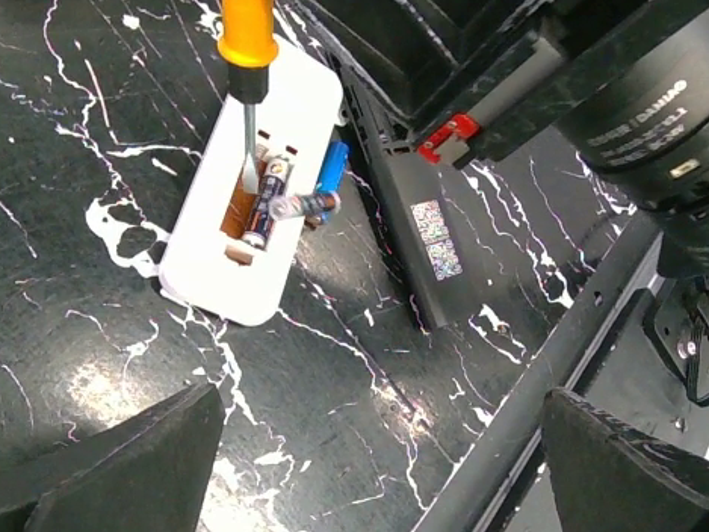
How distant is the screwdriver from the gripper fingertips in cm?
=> About 11.8 centimetres
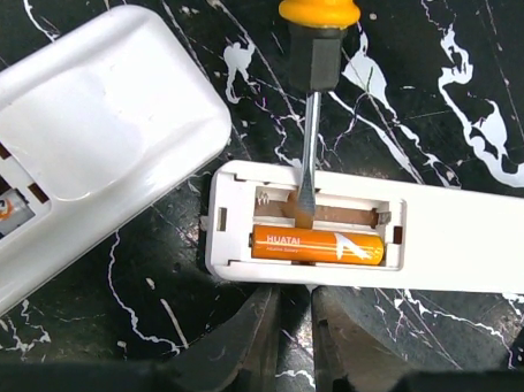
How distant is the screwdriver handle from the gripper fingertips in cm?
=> About 8.7 centimetres
